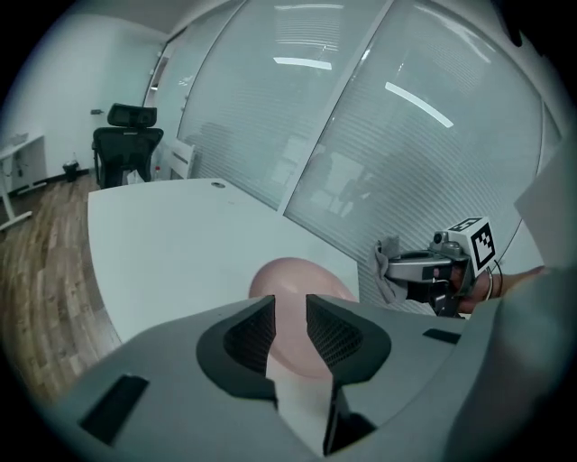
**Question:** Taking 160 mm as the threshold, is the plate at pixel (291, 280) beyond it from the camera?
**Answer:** yes

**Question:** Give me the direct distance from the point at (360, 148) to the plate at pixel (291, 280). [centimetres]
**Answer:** 49.7 cm

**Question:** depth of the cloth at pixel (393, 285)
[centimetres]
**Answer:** 16.1 cm

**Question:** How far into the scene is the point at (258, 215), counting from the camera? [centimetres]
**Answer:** 50.5 cm

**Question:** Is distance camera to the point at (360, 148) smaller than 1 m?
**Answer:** yes

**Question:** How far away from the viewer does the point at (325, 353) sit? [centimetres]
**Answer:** 7.6 cm

